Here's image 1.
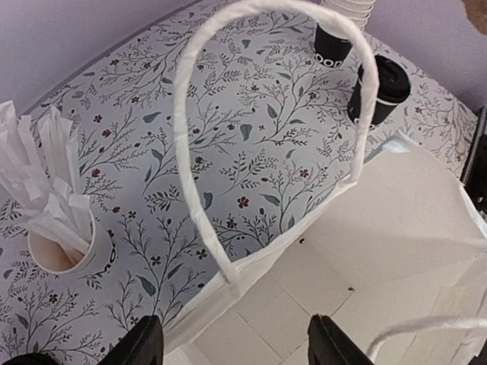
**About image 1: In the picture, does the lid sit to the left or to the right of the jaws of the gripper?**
right

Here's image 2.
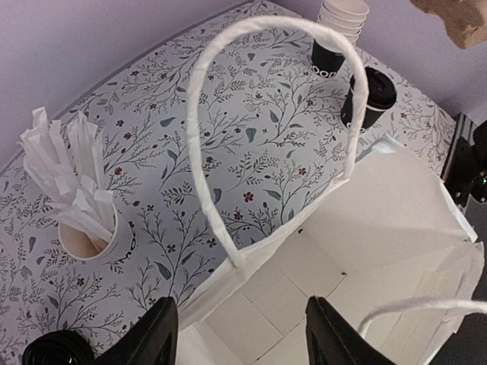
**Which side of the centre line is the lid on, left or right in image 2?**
right

